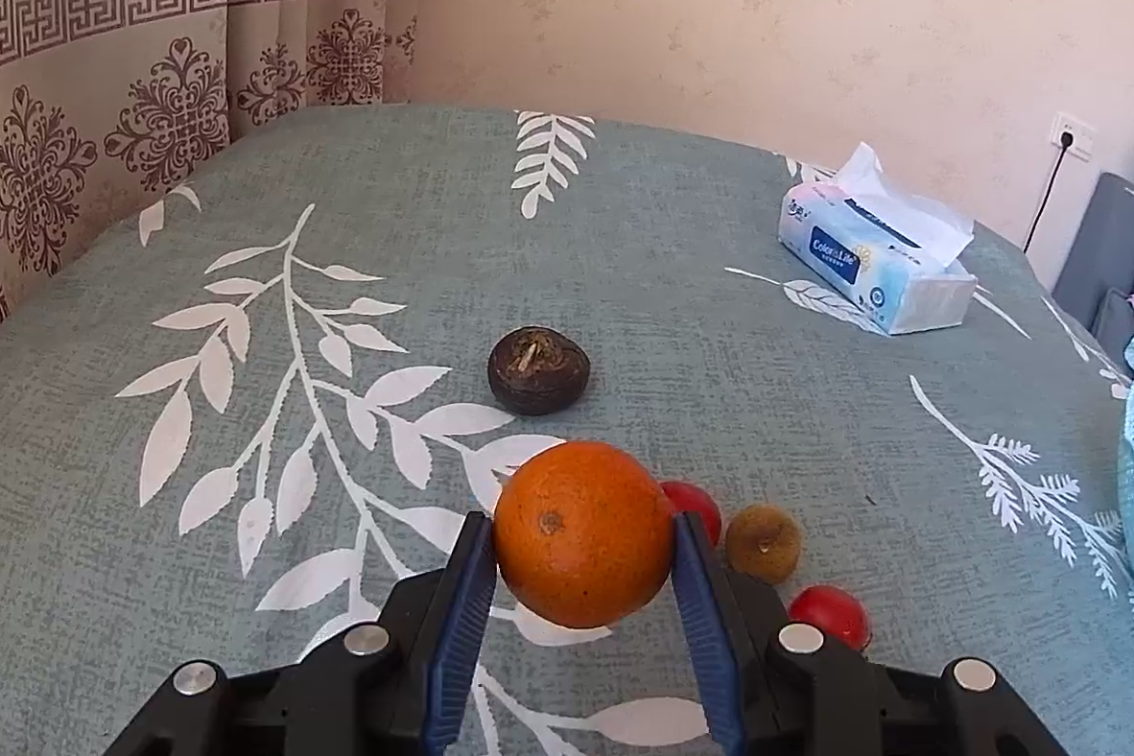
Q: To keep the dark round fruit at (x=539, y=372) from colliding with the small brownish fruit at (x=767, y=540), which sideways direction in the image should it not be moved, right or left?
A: Right
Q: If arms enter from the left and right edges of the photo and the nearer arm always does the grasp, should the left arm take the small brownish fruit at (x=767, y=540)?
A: No
